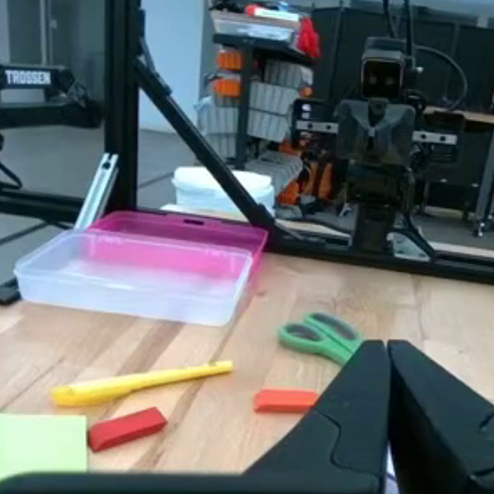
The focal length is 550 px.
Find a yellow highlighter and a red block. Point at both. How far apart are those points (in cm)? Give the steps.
Yellow highlighter: at (83, 394), depth ≈ 38.6 cm
Red block: at (113, 432), depth ≈ 35.3 cm
Gap across the image ≈ 3.9 cm
Depth gap = 38.6 - 35.3 = 3.3 cm
Total distance = √(gap across the image² + depth gap²) = √(3.9² + 3.3²) = 5.1 cm
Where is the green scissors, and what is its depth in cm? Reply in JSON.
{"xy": [321, 335], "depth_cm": 51.8}
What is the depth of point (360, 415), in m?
0.07
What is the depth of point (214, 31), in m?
2.76
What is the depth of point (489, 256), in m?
0.84
